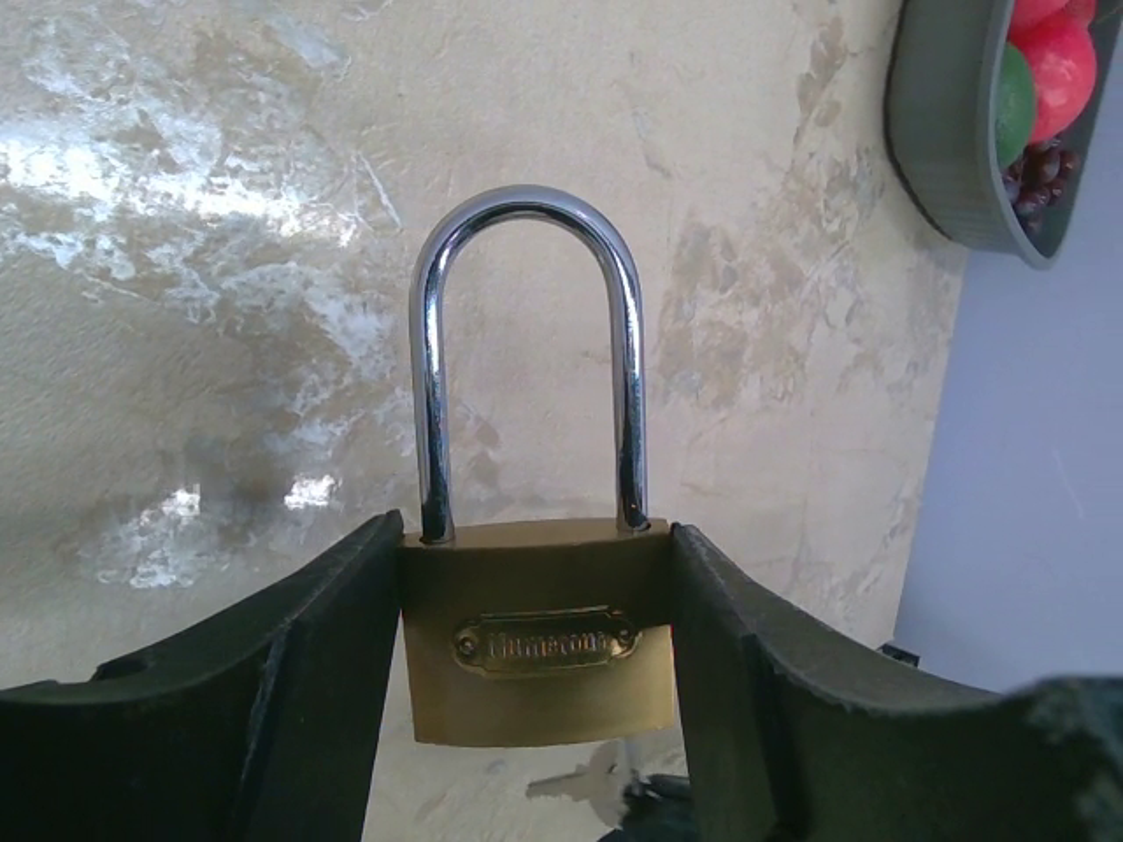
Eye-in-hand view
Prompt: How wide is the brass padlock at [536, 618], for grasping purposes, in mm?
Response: About 46 millimeters

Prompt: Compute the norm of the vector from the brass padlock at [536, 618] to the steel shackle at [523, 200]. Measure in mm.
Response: About 83 millimeters

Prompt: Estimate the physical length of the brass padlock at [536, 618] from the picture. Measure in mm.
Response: About 114 millimeters

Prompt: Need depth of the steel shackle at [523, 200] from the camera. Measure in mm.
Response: About 135 millimeters

